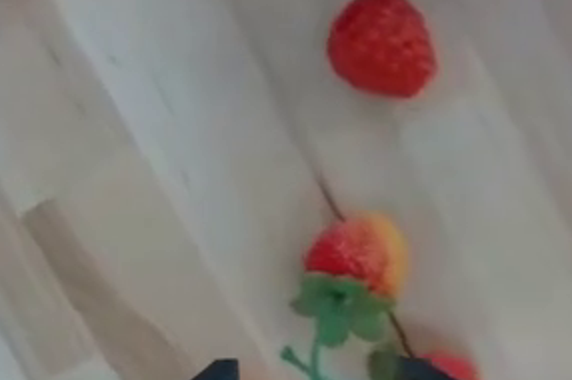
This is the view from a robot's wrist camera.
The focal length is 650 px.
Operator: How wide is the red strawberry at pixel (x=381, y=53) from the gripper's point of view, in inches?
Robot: approx. 1.0 inches
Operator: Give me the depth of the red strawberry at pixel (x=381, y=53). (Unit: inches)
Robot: approx. 5.9 inches
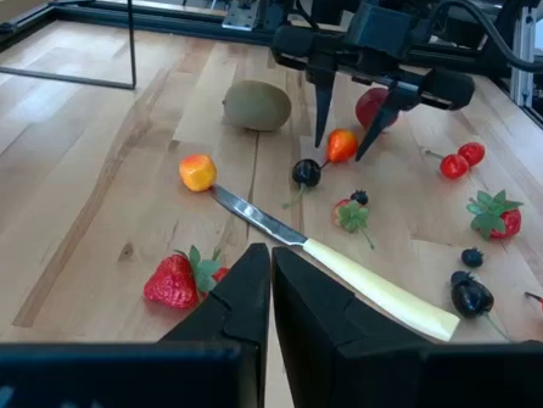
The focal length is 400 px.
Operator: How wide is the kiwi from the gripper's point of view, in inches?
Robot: approx. 1.9 inches
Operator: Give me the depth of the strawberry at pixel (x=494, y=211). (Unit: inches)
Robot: approx. 12.5 inches
